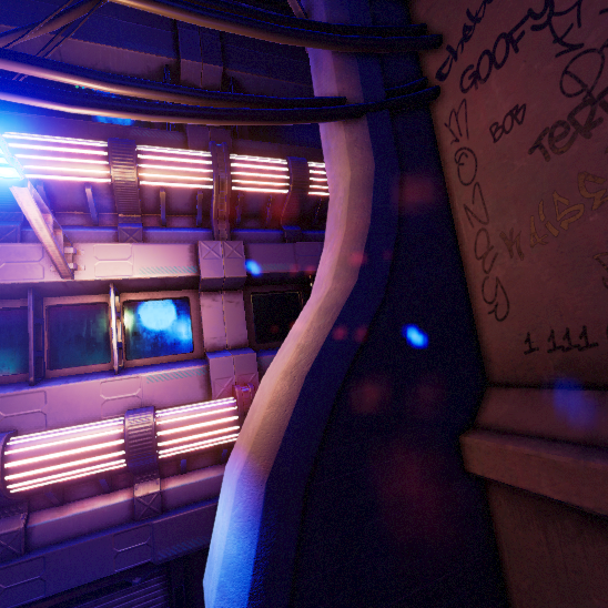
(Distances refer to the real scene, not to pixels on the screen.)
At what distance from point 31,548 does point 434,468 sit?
6.03 m

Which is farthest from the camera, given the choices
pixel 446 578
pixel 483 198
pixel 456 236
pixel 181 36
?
pixel 181 36

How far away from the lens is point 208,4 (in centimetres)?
414

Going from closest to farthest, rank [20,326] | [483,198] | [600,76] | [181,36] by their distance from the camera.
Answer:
[600,76] → [483,198] → [20,326] → [181,36]

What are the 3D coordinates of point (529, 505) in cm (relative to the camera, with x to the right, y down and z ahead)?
(263, 234, 403)

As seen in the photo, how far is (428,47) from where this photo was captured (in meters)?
5.14

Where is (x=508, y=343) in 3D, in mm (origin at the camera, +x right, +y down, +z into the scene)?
(2731, 520, 4589)

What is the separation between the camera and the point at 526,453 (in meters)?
3.72

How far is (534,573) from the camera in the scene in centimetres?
405

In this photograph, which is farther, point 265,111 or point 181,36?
point 181,36

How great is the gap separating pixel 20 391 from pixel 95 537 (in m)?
2.51

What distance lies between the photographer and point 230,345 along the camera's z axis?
728 centimetres

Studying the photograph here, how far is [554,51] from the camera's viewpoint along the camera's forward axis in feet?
12.3

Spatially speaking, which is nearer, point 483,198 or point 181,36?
point 483,198

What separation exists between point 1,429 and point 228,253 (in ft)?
14.3

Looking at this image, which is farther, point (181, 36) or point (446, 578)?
point (181, 36)

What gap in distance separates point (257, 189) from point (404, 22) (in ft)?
12.5

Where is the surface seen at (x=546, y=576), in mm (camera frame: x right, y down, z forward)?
(2738, 3064, 3913)

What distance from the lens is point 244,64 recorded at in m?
8.11

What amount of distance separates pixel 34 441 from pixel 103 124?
18.0 ft

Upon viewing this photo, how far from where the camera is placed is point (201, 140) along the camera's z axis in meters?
7.27

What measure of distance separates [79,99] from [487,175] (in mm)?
4789

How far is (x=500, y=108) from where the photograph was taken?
4.41 meters
